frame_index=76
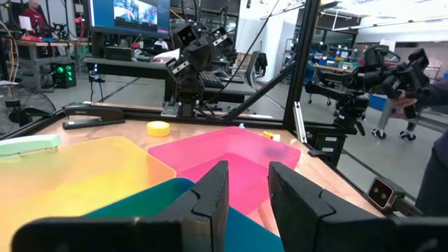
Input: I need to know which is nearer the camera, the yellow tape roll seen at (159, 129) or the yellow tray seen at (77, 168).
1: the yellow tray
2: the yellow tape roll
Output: 1
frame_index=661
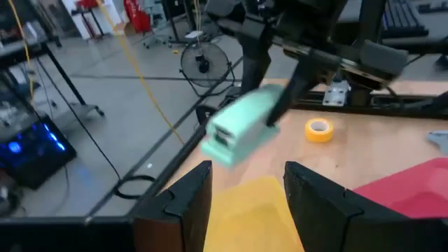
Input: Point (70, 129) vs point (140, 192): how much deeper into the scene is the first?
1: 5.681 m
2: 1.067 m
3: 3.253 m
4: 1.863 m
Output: 2
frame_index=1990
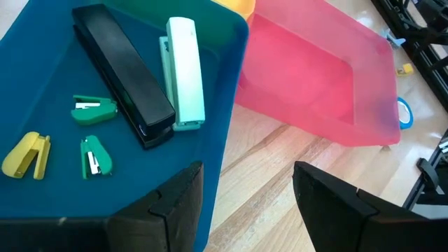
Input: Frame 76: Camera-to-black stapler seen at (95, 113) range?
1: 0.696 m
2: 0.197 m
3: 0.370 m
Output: 1
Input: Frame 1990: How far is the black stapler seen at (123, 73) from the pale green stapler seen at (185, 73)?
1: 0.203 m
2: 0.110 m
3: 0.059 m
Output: 3
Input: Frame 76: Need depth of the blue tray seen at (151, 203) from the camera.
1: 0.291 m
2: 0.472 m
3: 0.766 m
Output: 1
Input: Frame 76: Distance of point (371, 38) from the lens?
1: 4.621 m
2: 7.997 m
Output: 1
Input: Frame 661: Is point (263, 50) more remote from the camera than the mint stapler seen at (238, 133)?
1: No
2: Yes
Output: 2
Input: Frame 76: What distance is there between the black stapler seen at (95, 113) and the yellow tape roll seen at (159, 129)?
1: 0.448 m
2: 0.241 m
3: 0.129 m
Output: 2
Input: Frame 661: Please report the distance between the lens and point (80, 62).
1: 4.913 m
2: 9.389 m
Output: 1
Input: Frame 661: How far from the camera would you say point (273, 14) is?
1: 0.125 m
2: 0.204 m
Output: 2
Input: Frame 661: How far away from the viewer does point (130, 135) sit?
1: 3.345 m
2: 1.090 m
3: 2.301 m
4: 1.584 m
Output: 3
